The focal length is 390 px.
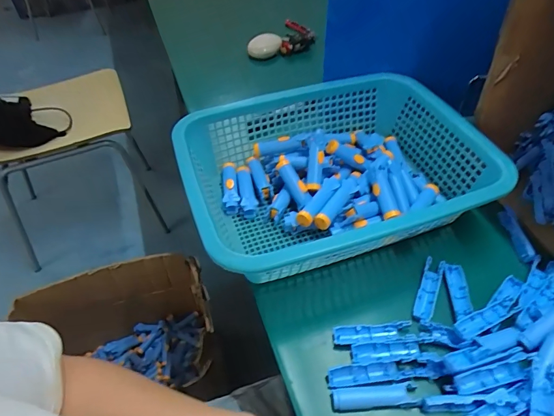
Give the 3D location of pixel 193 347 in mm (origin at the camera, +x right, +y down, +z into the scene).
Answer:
(-223, 373, 1035)

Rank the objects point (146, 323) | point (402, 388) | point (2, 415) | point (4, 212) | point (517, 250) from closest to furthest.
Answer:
point (2, 415) → point (402, 388) → point (517, 250) → point (146, 323) → point (4, 212)

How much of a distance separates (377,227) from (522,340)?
17.4 cm

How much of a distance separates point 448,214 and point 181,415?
31.0 centimetres

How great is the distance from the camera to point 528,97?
0.479 m

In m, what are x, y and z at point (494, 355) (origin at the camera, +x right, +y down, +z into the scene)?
(0.199, 0.135, 0.354)

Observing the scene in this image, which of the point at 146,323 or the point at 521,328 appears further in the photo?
the point at 146,323

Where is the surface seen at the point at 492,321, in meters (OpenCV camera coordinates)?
(0.214, 0.113, 0.384)

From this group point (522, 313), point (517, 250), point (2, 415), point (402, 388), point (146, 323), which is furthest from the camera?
point (146, 323)

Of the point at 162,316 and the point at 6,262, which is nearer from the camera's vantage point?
the point at 162,316

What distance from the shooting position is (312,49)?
81.5cm

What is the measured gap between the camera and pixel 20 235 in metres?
1.425

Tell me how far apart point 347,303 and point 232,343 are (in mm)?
1052

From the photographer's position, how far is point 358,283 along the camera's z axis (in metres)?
0.431

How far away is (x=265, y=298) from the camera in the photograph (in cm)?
42.2

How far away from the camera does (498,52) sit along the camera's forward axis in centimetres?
44.4

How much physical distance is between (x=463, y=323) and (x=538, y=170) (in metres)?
0.254

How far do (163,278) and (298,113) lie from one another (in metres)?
0.586

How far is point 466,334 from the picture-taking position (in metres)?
0.372

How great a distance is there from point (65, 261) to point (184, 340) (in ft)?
2.020

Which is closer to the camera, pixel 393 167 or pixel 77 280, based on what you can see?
pixel 393 167

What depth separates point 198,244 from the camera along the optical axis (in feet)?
4.499

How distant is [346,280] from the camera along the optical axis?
0.435m
